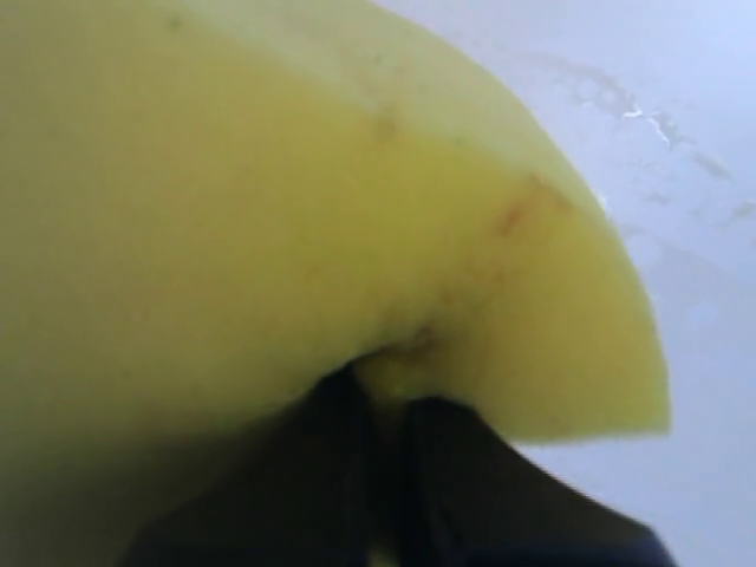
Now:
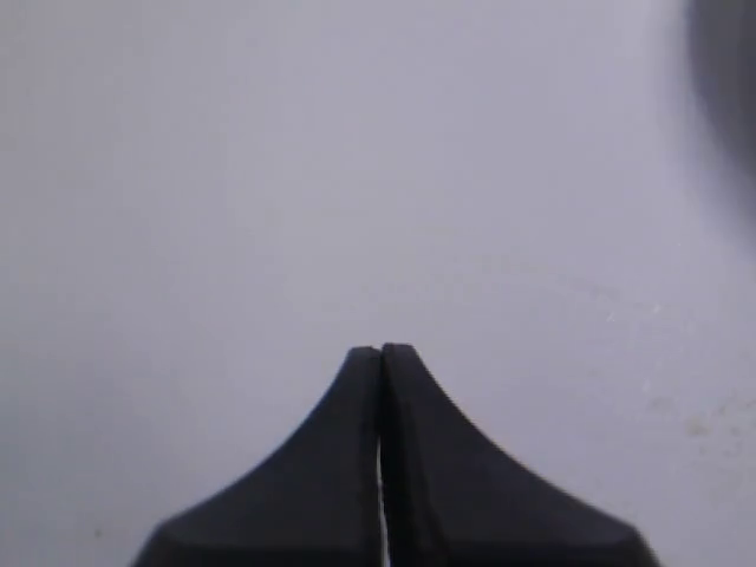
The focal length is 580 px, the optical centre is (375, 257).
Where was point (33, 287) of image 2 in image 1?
out of view
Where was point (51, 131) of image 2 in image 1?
out of view
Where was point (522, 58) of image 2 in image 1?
out of view
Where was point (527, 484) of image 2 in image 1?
on the gripper
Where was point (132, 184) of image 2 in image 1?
out of view
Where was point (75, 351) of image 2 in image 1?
out of view
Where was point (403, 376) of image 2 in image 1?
on the gripper
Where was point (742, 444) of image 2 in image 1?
out of view
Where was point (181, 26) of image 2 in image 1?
out of view
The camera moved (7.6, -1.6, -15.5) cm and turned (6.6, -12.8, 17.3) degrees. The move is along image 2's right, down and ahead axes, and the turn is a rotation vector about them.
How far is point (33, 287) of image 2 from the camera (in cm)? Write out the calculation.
Same point in image 1: out of view, so can't triangulate
Estimated depth ≈ 28.2 cm
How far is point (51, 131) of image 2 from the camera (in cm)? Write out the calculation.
Same point in image 1: out of view, so can't triangulate
Estimated depth ≈ 26.5 cm
